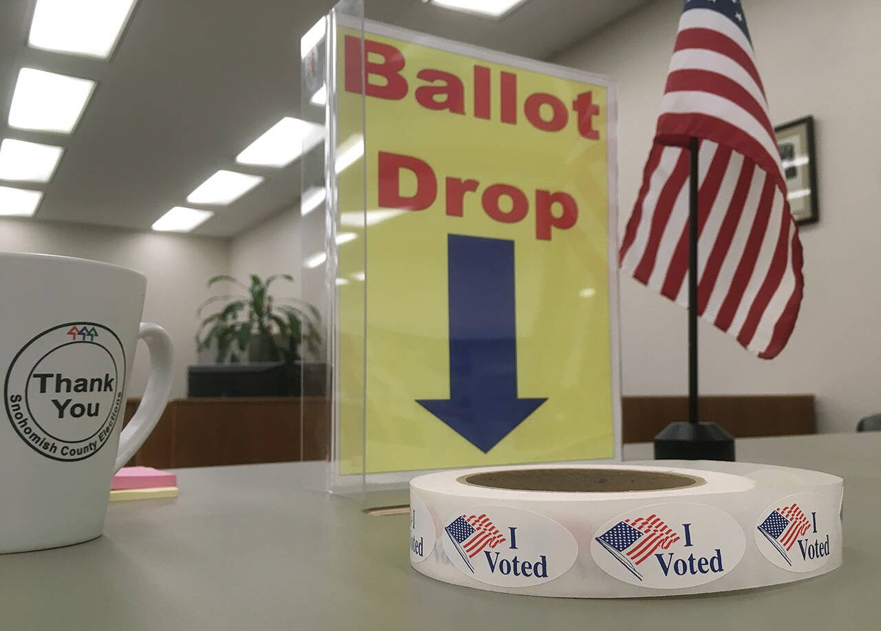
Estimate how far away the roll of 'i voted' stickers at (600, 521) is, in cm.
24.7
